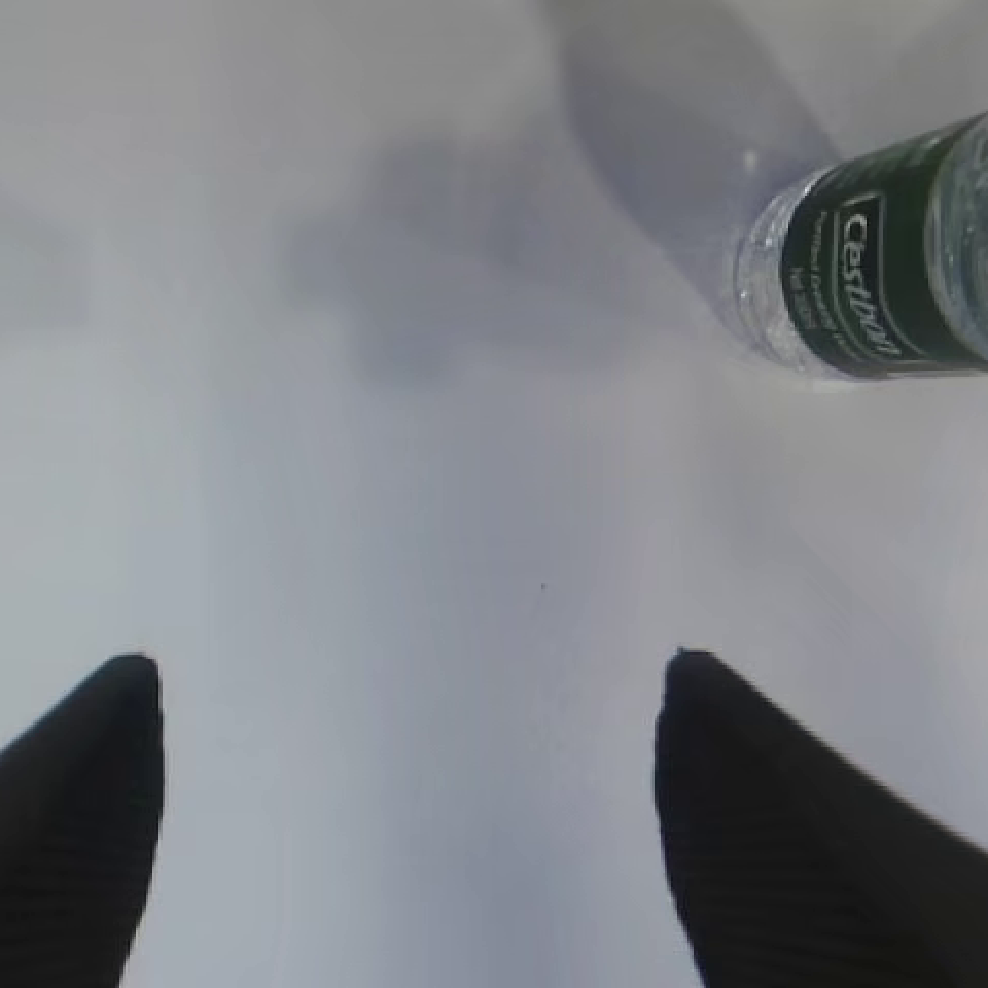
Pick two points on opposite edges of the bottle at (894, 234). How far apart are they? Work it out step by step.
Actual span ~ 5.4 cm
Edges: (894, 147), (894, 375)
Apparent span = 375 - 147 = 228 px
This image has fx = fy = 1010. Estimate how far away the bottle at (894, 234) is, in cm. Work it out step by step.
Distance from the camera = focal length * actual span / apparent span = 1010 * 5.4 / 228 = 23.9 cm
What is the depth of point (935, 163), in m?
0.221
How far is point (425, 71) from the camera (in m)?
0.273
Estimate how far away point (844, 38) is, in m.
0.299
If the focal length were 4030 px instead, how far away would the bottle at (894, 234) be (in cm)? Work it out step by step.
Distance from the camera = focal length * actual span / apparent span = 4030 * 5.4 / 228 = 95.4 cm
